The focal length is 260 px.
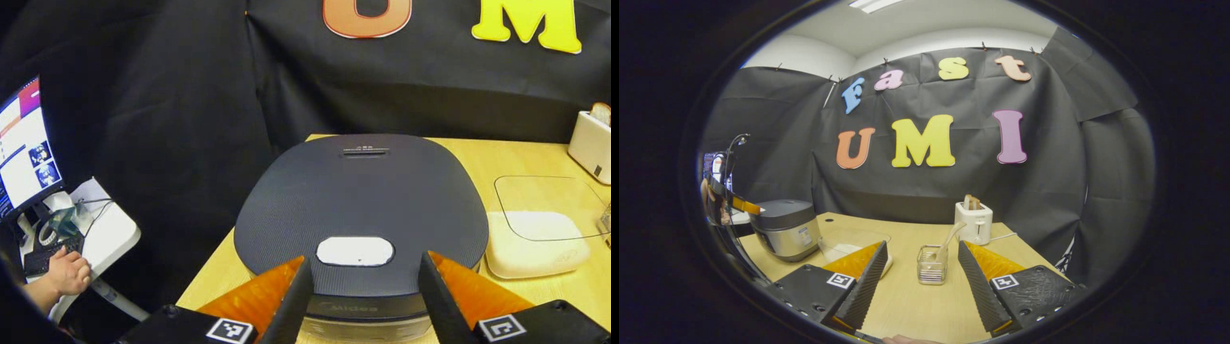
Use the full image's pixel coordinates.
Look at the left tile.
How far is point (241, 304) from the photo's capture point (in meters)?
0.10

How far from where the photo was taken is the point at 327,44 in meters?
0.65

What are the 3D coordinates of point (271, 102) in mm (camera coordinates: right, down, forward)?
(-127, -267, 860)

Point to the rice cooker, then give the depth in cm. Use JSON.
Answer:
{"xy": [361, 211], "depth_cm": 18.2}

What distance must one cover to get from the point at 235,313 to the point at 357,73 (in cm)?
70.0

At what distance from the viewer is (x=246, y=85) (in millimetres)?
824

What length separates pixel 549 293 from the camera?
0.561 feet

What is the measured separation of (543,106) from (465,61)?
0.902ft

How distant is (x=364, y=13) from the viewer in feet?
1.86

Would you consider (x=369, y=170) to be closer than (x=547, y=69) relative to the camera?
Yes

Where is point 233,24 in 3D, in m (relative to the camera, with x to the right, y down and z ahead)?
(-0.281, -0.543, 0.703)

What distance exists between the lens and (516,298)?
68mm

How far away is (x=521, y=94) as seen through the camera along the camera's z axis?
1.523 feet

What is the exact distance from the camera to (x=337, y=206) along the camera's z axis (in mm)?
191

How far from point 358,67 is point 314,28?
0.20 metres

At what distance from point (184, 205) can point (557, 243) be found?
1014 millimetres

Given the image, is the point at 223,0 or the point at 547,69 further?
the point at 223,0

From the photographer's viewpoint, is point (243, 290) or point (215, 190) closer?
point (243, 290)
